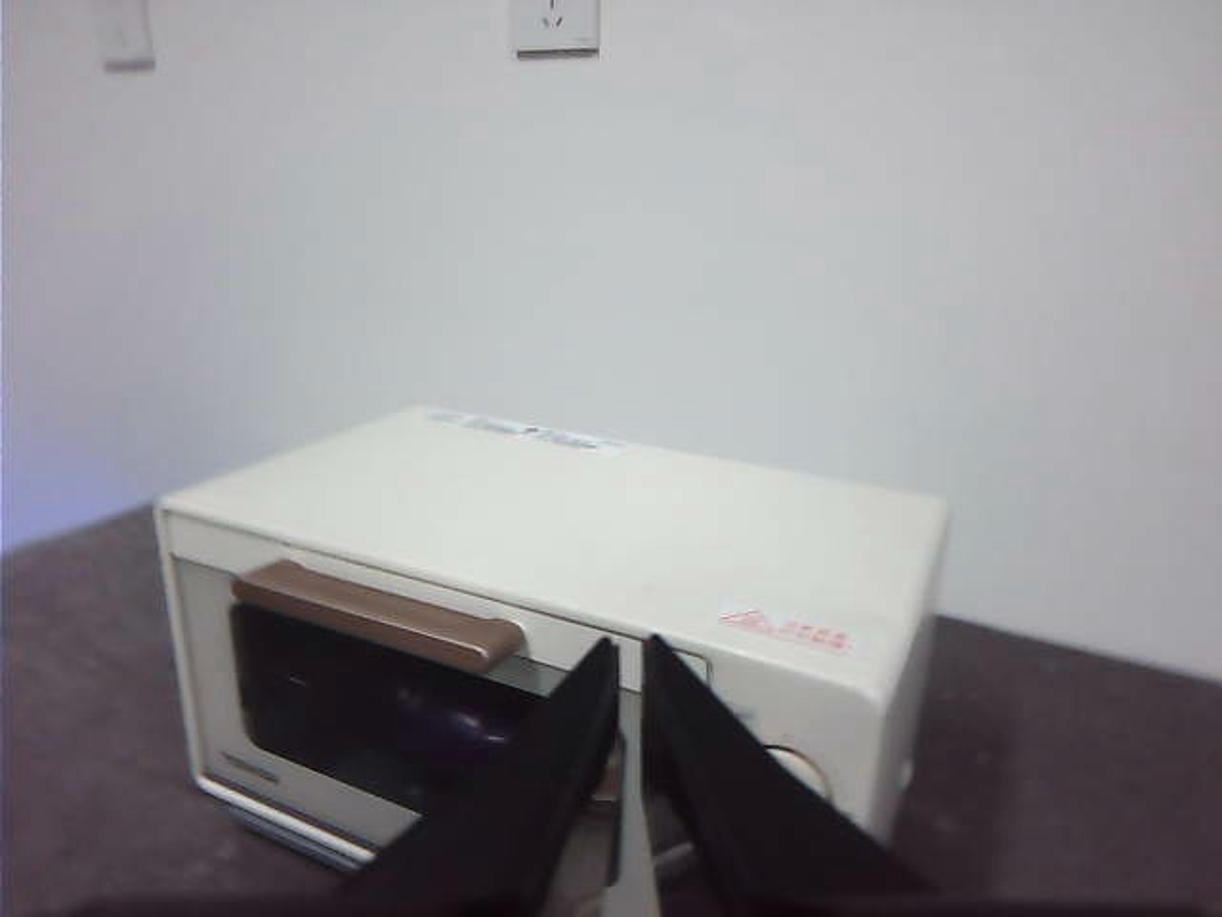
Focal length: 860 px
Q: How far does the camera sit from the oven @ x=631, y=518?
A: 42.8 cm
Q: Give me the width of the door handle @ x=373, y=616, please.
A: 2.2 cm
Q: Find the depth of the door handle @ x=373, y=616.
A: 35.9 cm
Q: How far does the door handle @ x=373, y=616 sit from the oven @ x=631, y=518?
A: 13.3 cm
